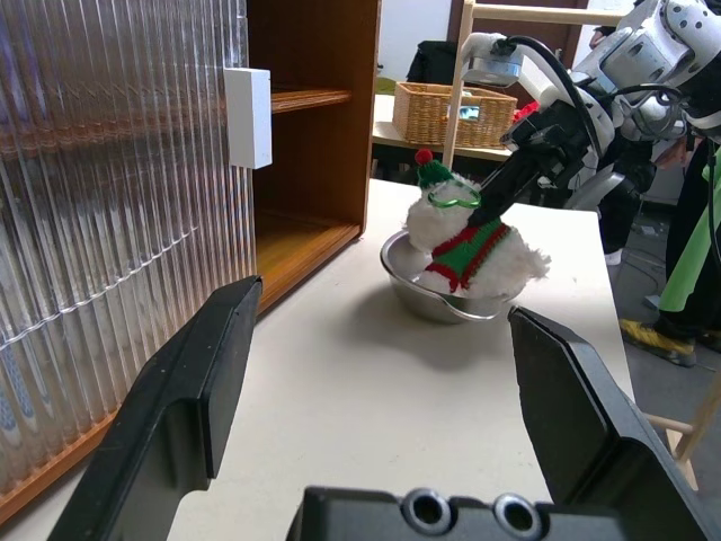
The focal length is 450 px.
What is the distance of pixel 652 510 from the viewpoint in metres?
0.07

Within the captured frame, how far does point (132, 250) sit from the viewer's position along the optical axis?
0.700 feet

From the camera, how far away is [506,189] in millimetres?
334

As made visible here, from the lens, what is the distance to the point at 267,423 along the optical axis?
0.851 ft

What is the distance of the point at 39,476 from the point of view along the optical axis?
19.6 centimetres

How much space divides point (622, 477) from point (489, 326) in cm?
29.5

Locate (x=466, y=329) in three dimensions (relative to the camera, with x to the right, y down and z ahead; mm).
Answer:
(85, 46, 352)

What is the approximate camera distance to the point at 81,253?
7.42 inches

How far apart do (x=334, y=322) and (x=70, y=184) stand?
0.22 m

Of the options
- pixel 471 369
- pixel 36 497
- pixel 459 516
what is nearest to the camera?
pixel 459 516

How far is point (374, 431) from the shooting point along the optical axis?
0.852ft

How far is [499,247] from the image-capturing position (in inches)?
13.31

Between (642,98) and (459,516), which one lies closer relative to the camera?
(459,516)

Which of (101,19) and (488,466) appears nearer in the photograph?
(101,19)

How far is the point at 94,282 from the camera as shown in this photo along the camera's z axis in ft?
0.65

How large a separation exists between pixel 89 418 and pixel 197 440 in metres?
0.19

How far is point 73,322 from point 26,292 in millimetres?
28

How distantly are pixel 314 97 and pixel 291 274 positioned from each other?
0.15 meters

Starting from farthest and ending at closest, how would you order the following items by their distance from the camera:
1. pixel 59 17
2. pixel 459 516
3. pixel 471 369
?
1. pixel 471 369
2. pixel 59 17
3. pixel 459 516

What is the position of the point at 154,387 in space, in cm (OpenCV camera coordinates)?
(-3.2, 1.8, 6.8)

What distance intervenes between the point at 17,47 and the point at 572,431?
0.652 ft

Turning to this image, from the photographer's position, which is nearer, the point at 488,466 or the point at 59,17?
the point at 59,17

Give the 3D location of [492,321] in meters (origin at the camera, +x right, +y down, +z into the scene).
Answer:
(0.109, 0.041, 0.362)
